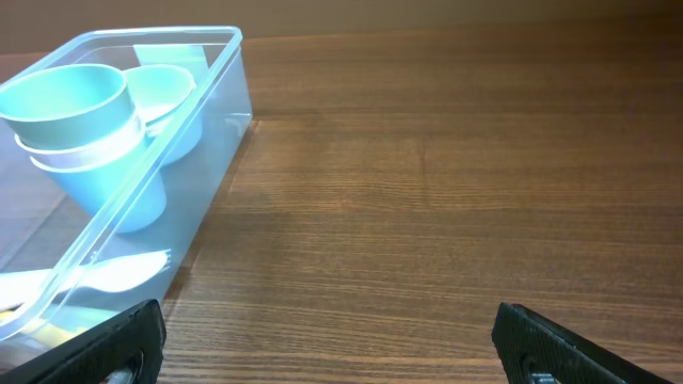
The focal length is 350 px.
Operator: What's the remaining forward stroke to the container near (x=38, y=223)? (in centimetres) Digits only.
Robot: 19.7
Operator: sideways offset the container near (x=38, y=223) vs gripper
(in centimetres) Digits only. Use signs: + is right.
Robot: -27.3
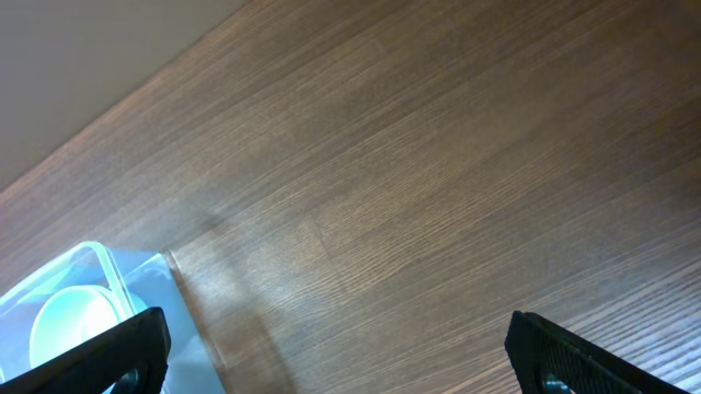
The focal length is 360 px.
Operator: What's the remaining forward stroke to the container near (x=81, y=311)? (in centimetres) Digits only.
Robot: 22.4
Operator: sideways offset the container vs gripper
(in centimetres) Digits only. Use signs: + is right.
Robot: -29.3
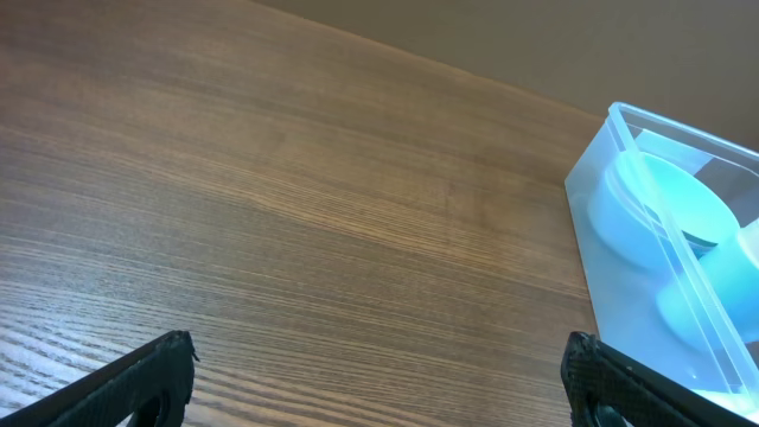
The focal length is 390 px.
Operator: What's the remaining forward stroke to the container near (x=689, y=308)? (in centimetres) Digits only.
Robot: 11.0
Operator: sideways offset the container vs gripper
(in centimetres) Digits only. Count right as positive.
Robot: 18.6
